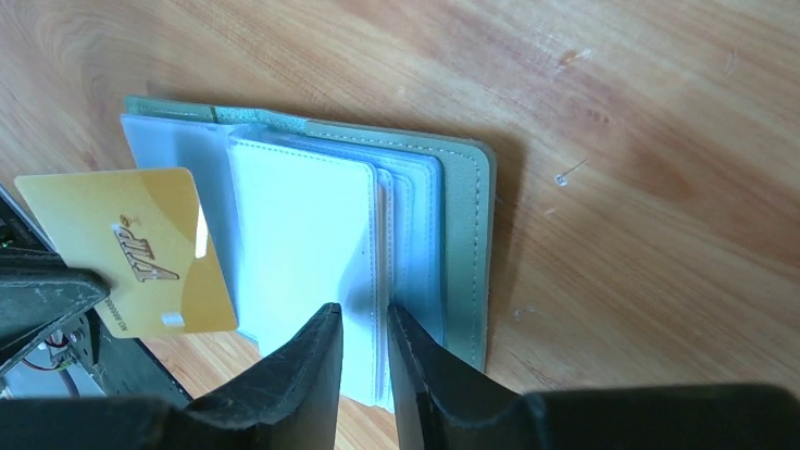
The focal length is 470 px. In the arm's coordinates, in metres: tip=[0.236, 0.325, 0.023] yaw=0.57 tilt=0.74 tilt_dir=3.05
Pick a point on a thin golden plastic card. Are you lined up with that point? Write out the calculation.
Thin golden plastic card: at (127, 246)
Going straight down, the gripper lands at: (357, 312)
Gap right in the image ≈ -0.081 m
Gap up in the image ≈ 0.014 m
Image right, in the arm's axes = (cos(yaw), sin(yaw)) = (cos(0.57), sin(0.57)) = (0.842, 0.540)
Image up, in the arm's axes = (-sin(yaw), cos(yaw)) = (-0.540, 0.842)
Move = gap right × image right + gap up × image up = -0.081 × (0.842, 0.540) + 0.014 × (-0.540, 0.842) = (-0.076, -0.032) m
Target = tip + move = (0.236, 0.325) + (-0.076, -0.032) = (0.160, 0.293) m
Length of the move = √((-0.076)² + (-0.032)²) = 0.082 m
Lined up (within 0.02 m)? 0.082 ≥ 0.02, so no
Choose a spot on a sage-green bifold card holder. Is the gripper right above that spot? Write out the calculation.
Sage-green bifold card holder: at (466, 219)
Going straight down, the gripper lands at: (357, 312)
Gap right in the image ≈ 0.034 m
Gap up in the image ≈ 0.038 m
Image right, in the arm's axes = (cos(yaw), sin(yaw)) = (cos(0.57), sin(0.57)) = (0.842, 0.540)
Image up, in the arm's axes = (-sin(yaw), cos(yaw)) = (-0.540, 0.842)
Move = gap right × image right + gap up × image up = 0.034 × (0.842, 0.540) + 0.038 × (-0.540, 0.842) = (0.008, 0.050) m
Target = tip + move = (0.236, 0.325) + (0.008, 0.050) = (0.244, 0.375) m
Length of the move = √(0.008² + 0.050²) = 0.051 m
Lined up (within 0.02 m)? 0.051 ≥ 0.02, so no
